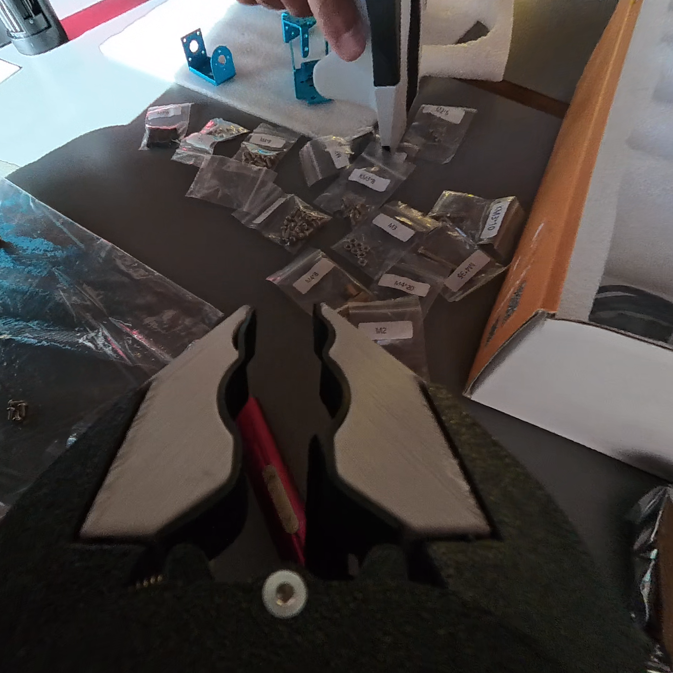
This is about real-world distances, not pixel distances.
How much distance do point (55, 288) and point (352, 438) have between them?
0.264m

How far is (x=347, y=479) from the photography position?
7.1cm

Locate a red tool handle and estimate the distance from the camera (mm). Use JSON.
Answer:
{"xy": [267, 474], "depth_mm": 183}

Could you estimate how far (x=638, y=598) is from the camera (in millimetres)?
165

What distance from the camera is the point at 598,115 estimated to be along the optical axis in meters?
0.186

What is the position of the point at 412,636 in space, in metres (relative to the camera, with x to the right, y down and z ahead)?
(0.009, 0.037, 0.048)

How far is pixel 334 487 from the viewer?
0.070 meters

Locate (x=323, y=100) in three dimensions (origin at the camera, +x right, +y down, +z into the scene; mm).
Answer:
(-14, -196, 327)

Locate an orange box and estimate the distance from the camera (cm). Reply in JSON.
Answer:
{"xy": [566, 196], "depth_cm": 17.3}

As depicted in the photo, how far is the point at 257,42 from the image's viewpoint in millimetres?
376

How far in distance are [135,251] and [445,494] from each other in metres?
0.267

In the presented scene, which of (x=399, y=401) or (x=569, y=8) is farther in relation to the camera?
(x=569, y=8)

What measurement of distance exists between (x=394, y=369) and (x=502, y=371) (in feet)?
0.313

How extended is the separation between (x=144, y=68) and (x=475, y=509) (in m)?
0.471

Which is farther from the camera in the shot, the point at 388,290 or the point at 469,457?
the point at 388,290

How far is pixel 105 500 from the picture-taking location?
0.204 ft

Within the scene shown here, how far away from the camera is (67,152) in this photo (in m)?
0.313

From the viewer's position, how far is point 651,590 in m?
0.162

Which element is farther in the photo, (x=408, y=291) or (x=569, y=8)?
(x=569, y=8)

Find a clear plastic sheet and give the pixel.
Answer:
[28, 310]
